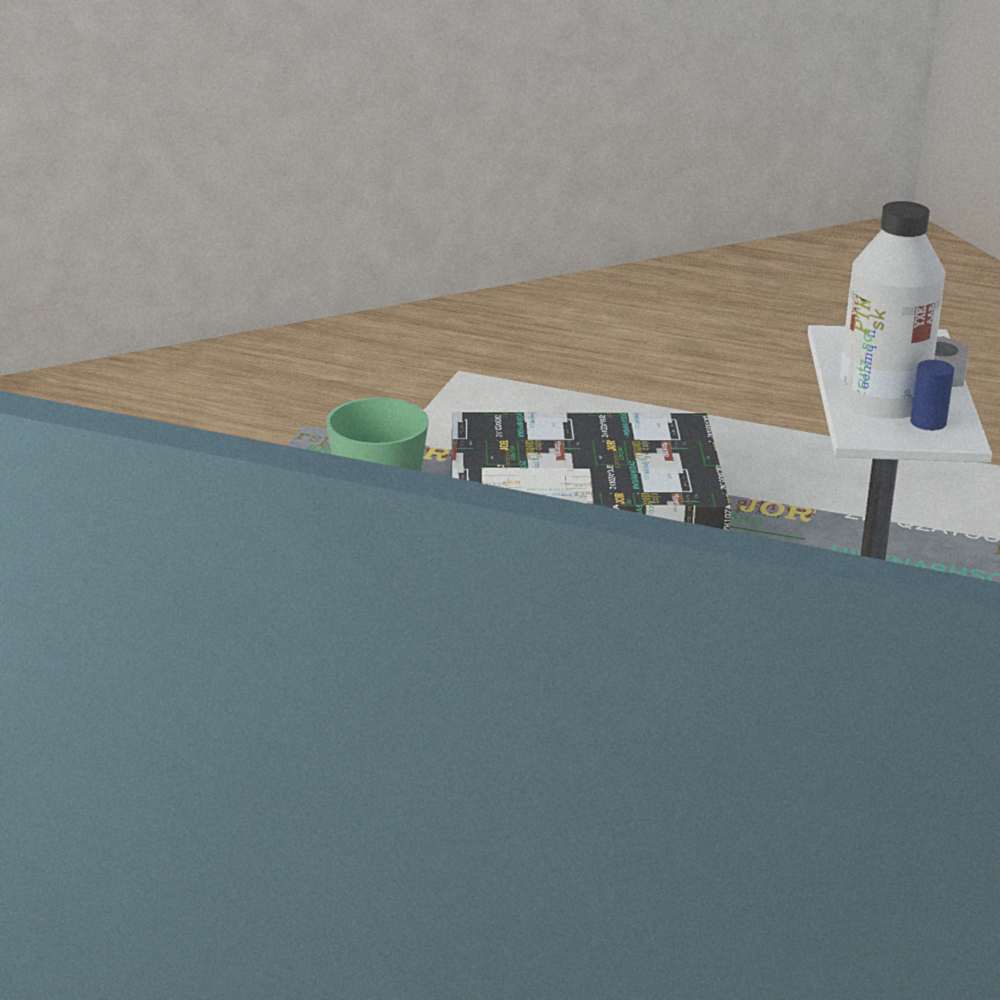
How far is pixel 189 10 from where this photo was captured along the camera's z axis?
3.764 meters

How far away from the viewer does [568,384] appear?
394.0 centimetres

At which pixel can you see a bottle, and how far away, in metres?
[891,314], 1.304 metres

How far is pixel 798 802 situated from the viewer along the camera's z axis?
0.870 m

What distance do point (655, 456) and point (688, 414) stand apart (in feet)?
0.275

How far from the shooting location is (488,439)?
167.4 cm

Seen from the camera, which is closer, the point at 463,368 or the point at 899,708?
the point at 899,708

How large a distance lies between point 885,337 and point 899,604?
534mm

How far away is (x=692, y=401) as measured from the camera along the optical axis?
388.5 cm

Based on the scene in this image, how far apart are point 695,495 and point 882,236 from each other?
1.148 feet

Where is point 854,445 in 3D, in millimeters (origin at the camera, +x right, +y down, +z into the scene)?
(229, -35, 1306)

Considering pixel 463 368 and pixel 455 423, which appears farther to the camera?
pixel 463 368

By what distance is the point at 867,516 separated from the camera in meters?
1.433

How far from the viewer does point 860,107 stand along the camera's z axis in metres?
4.570

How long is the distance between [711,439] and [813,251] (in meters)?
2.965

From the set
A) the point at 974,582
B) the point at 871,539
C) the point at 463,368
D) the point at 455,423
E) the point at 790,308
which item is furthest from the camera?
the point at 790,308

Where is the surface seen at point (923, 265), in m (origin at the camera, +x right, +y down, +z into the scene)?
(0.272, -0.151, 1.297)

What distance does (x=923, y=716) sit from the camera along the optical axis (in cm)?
82.8
